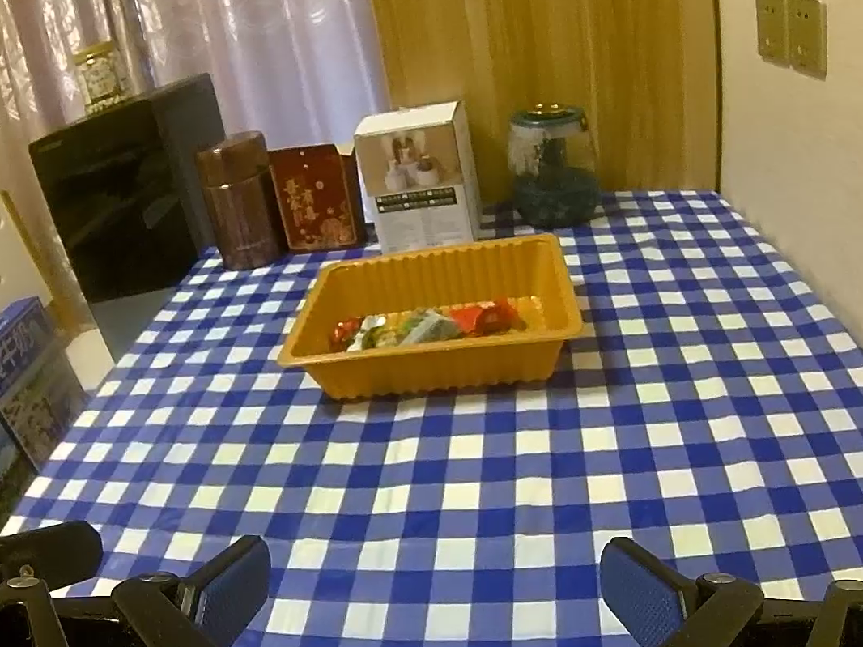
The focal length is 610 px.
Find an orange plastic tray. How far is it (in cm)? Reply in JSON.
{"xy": [520, 269], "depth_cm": 67.5}
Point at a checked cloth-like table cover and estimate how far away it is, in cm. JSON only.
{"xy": [713, 419], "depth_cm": 48.2}
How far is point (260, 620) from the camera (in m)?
0.392
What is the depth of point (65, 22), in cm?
137.6
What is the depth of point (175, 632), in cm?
7.3
